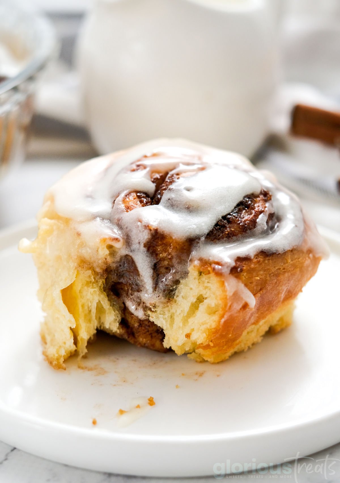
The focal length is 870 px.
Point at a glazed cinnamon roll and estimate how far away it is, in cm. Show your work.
Location: (170, 253)
Opposite edges: (34, 260), (322, 243)
Apparent size = sqrt((322 - 34)**2 + (260 - 243)**2) = 289 px
Real size ~ 9.0 cm
Depth = focal length * real size / apparent size = 870 * 9.0 / 289 = 27.1 cm
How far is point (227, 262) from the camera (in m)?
0.258
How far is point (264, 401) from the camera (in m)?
0.256
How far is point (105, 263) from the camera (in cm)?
26.8
